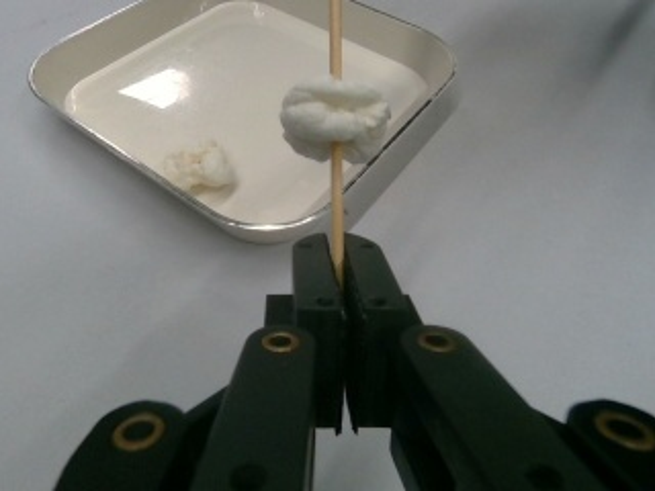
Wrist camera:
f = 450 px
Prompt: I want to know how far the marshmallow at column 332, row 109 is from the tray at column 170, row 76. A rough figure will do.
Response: ~145 mm.

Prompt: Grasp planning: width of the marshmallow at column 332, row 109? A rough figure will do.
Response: ~23 mm.

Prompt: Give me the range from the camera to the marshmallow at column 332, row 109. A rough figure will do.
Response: ~98 mm.

